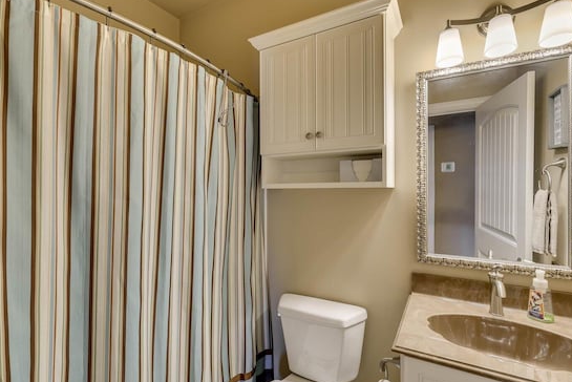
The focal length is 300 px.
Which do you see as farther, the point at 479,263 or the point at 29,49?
the point at 479,263

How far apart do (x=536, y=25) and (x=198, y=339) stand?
74.2 inches

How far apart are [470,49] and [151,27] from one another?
1.93 m

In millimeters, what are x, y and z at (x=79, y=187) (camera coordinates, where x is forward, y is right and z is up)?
(934, -657, 12)

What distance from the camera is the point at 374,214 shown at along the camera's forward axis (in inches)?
59.1

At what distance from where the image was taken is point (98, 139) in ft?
3.18

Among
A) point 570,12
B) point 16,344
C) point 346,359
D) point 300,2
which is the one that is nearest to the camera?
point 16,344

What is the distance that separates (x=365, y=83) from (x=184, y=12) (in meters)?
1.60

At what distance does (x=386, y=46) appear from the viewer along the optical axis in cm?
129

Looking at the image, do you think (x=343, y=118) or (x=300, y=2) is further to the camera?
(x=300, y=2)

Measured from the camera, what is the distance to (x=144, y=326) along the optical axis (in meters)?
1.05

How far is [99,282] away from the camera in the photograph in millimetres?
970

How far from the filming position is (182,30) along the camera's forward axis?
7.28 ft

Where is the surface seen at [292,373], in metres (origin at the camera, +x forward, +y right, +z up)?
(1.56, 0.03, -0.96)

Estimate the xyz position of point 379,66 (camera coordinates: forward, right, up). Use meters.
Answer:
(1.28, 0.40, 0.54)

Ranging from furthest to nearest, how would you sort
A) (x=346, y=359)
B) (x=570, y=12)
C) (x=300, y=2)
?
(x=300, y=2) > (x=346, y=359) > (x=570, y=12)

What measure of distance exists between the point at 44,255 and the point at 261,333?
1.24 meters

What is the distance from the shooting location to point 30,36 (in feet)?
2.66

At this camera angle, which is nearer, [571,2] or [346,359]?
[571,2]

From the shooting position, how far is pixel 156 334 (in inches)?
44.0

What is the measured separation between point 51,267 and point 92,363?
0.36m

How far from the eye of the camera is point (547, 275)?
1147 mm

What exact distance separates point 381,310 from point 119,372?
1.15 m
